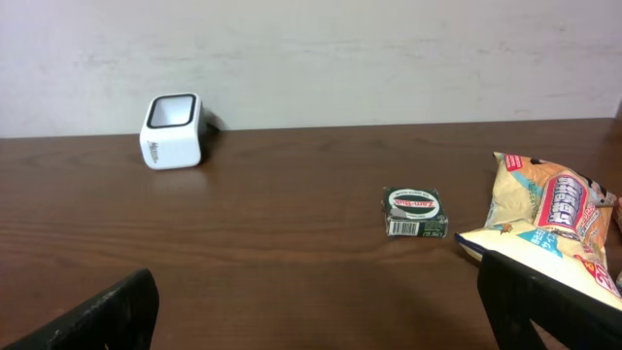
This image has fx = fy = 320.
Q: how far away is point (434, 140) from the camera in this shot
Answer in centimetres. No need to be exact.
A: 54 centimetres
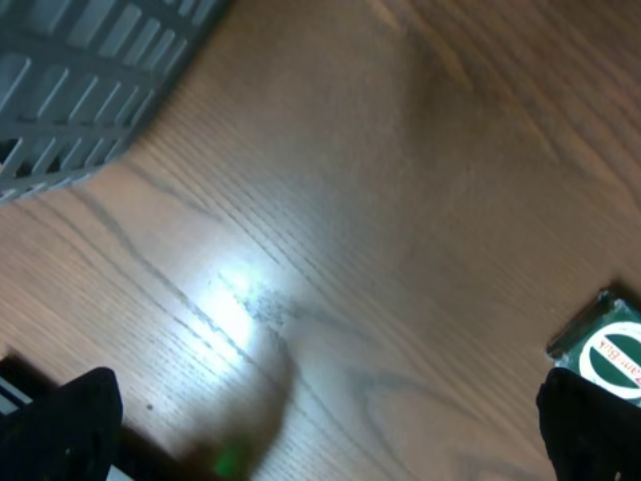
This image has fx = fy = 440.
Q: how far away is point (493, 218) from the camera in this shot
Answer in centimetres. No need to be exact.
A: 31 centimetres
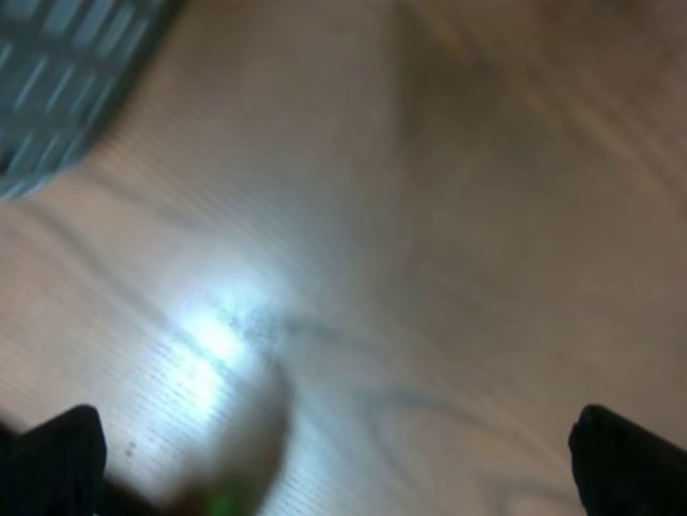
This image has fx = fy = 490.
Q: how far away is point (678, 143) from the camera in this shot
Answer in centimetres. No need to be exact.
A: 30 centimetres
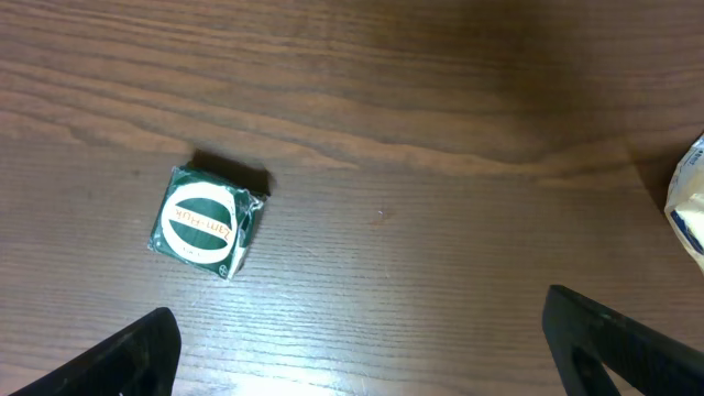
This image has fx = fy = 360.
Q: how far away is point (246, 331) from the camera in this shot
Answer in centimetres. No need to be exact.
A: 28 centimetres
